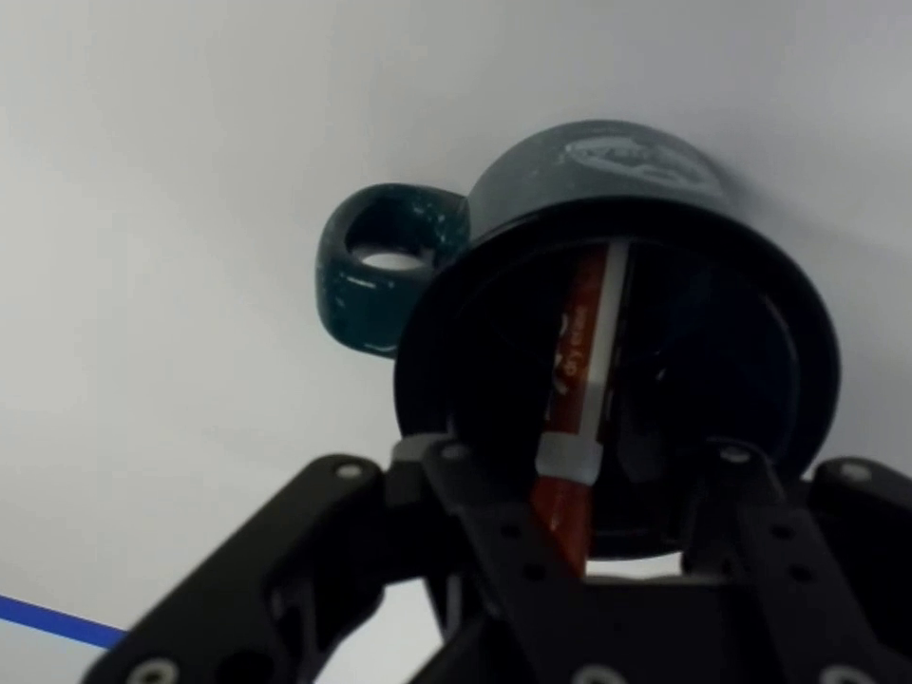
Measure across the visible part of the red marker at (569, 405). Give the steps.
Actual span ≈ 1.5 cm
Edges: (549, 403), (602, 410)
Span in pixels = sqrt((602 - 549)^2 + (410 - 403)^2) = 53 px
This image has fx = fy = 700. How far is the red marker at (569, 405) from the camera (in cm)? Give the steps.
Depth = focal length * actual span / span in pixels = 700 * 1.5 / 53 = 19.8 cm
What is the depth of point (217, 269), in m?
0.269
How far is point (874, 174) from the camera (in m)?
0.213
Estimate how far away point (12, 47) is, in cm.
23.4
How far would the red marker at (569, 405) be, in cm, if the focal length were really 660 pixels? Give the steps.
Depth = focal length * actual span / span in pixels = 660 * 1.5 / 53 = 18.7 cm
